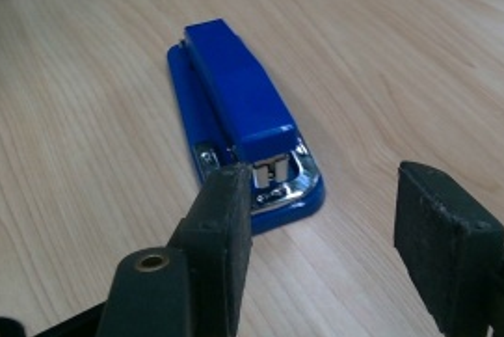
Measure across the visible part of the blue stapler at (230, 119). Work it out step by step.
Actual size ≈ 11.4 cm
Endpoints: (184, 30), (285, 223)
Size in pixels = sqrt((285 - 184)^2 + (223 - 30)^2) = 218 px
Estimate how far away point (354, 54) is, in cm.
26.5
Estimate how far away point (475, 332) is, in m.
0.08
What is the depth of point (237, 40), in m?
0.20
